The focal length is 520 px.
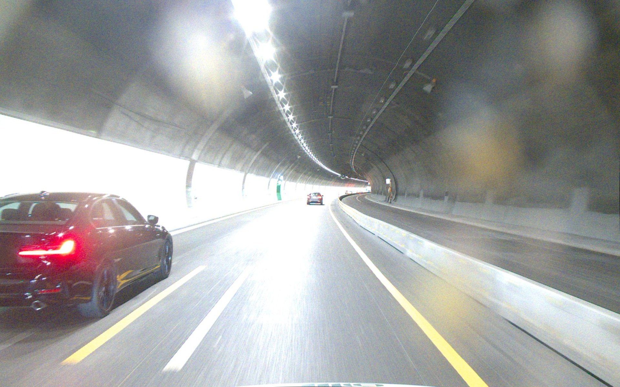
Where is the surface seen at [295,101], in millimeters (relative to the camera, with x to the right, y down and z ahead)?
(-1414, -6082, 37516)

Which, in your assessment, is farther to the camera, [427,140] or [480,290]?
[427,140]

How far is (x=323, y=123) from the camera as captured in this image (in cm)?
5279

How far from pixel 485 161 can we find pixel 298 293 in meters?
24.0

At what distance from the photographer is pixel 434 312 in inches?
263

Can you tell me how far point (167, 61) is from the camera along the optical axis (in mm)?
17240

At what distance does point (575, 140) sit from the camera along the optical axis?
757 inches

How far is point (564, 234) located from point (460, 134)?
13.4m

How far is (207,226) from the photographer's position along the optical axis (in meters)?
22.5

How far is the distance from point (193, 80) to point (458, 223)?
48.1 feet

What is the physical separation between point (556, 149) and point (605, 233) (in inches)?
190

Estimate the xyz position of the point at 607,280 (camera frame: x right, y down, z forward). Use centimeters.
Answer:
(529, 156, 944)

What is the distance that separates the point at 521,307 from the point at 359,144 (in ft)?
202

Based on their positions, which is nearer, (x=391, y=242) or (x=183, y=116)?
(x=391, y=242)

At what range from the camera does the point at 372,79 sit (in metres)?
31.1

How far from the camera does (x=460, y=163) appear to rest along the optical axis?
34.3 m

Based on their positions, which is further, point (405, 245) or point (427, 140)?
point (427, 140)

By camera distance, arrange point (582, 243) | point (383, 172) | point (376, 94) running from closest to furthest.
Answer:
1. point (582, 243)
2. point (376, 94)
3. point (383, 172)

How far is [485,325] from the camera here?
607 cm

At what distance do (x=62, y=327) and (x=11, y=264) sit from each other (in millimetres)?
865

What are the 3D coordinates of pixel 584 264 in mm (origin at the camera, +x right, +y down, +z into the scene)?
(5985, 1579, 11596)

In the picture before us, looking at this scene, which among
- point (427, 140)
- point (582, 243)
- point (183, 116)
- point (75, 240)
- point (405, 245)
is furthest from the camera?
point (427, 140)

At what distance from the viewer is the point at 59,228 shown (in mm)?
5415
